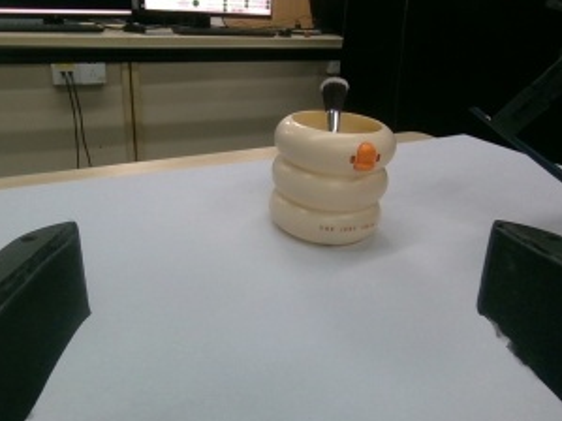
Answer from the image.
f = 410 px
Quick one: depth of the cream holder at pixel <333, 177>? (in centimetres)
approximately 32.7 cm
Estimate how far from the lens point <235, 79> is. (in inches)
approximately 65.7 in
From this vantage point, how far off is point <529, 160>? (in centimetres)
approximately 63.0 cm
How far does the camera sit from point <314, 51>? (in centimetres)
approximately 136.2 cm
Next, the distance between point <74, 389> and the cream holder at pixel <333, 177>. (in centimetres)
approximately 22.8 cm
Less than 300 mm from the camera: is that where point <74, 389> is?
yes
